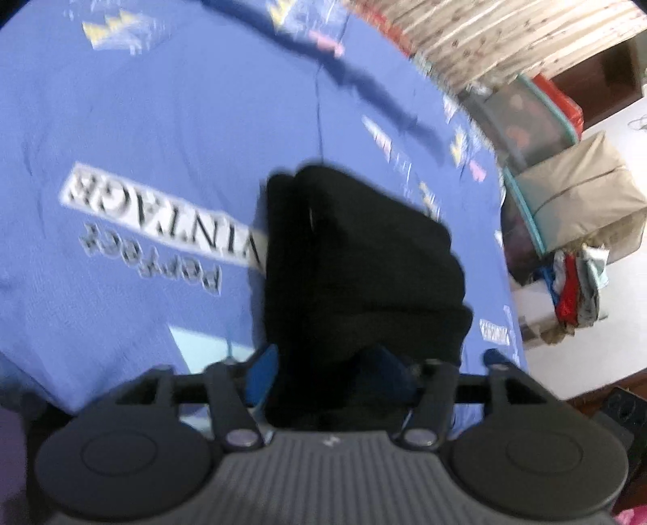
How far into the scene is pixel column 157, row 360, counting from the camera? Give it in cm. ~13.5 cm
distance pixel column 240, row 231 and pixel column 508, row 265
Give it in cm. ~93.7 cm
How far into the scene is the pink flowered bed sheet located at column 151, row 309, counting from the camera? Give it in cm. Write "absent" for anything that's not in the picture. absent
